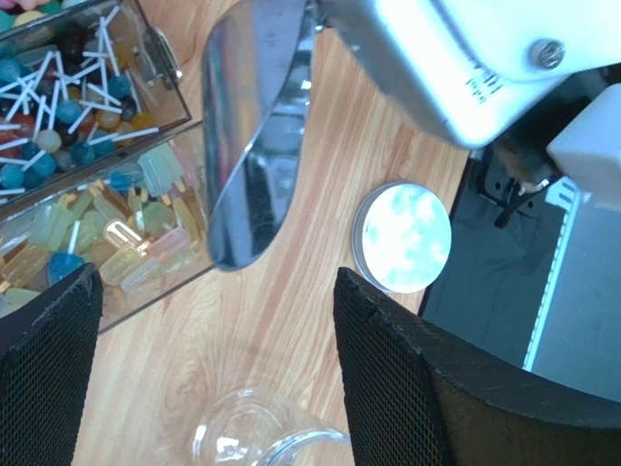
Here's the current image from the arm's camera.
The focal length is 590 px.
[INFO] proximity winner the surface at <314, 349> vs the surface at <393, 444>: The surface at <393, 444>
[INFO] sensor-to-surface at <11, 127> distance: 0.307 metres
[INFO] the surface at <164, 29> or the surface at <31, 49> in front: The surface at <31, 49>
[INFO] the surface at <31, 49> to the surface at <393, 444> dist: 0.311 metres
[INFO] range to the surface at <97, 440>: 0.364 metres
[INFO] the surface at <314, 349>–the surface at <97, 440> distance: 0.166 metres
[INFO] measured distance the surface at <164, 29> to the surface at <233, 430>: 0.281 metres
